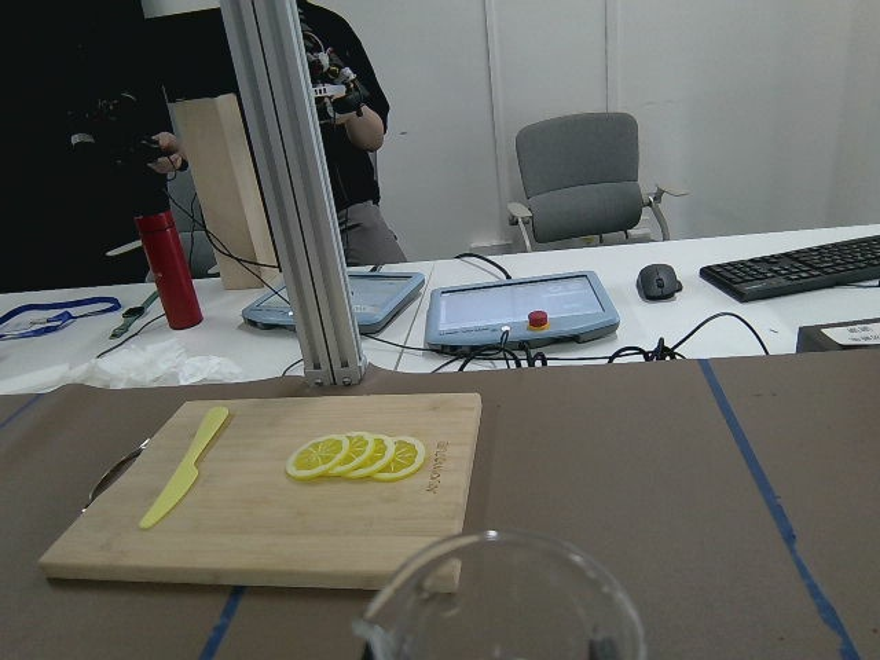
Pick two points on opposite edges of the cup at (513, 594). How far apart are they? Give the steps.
Actual size ≈ 16.7 cm
Endpoints: (377, 594), (626, 594)
Apparent size = 626 − 377 = 249 px
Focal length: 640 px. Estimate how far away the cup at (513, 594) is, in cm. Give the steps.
Distance = focal length × actual size / apparent size = 640 × 16.7 / 249 = 42.9 cm
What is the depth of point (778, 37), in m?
2.235
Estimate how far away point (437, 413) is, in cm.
61.8
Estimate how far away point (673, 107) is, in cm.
236.6
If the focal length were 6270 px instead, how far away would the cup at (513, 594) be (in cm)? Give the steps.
Distance = focal length × actual size / apparent size = 6270 × 16.7 / 249 = 420.5 cm
